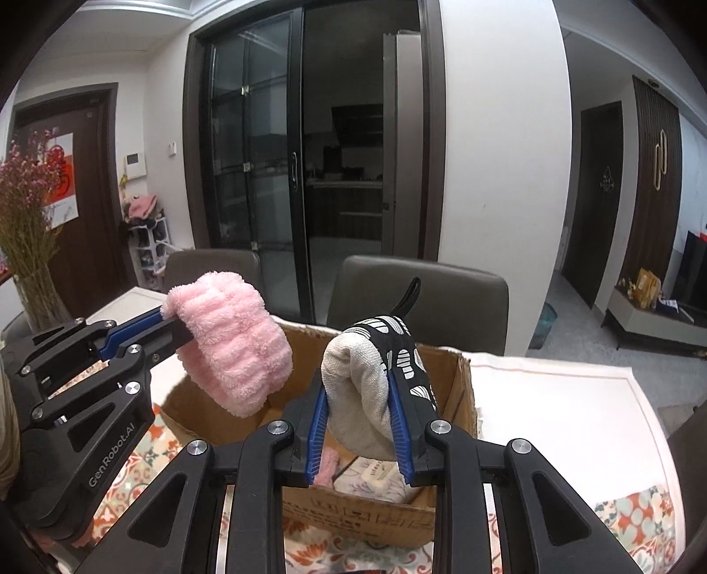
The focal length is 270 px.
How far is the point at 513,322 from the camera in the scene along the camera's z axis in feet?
4.07

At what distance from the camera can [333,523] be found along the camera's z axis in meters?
0.17

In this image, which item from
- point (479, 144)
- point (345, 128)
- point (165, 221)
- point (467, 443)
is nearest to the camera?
point (467, 443)

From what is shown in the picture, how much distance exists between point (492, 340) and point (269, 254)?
1.46 metres

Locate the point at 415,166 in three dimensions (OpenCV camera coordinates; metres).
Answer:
(0.281, -0.676, 1.198)

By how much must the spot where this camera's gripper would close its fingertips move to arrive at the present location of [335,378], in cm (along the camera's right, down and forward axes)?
(-1.0, -0.9, -2.9)

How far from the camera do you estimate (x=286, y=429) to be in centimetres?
7.4

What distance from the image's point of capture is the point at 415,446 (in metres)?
0.07

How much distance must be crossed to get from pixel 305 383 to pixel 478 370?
0.939 feet

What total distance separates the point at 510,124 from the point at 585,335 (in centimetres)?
173.1

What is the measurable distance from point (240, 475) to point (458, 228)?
122.5 cm

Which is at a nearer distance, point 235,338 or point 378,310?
point 235,338

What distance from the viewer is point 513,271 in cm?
112.2

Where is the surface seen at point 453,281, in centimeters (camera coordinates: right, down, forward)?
(18.7, -4.4, 50.9)

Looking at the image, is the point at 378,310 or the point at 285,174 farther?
the point at 285,174

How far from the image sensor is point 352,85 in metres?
2.38

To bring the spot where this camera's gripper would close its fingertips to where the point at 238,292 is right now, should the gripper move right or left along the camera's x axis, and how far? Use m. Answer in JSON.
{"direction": "left", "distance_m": 0.069}

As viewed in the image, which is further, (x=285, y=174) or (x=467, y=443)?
(x=285, y=174)

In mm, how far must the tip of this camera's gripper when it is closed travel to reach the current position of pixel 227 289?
89

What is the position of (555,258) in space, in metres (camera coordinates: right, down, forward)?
(0.920, -0.214, 1.016)

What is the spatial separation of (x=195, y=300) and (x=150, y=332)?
31 mm

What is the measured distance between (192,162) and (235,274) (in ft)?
5.86

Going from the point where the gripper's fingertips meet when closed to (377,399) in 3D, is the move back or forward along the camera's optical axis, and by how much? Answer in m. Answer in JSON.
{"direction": "back", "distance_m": 0.031}

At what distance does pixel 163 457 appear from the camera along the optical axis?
25.0cm

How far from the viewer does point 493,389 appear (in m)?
0.37

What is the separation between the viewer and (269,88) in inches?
42.70

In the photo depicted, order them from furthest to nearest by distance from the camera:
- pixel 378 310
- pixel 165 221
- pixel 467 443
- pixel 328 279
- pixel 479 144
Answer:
pixel 328 279, pixel 165 221, pixel 479 144, pixel 378 310, pixel 467 443
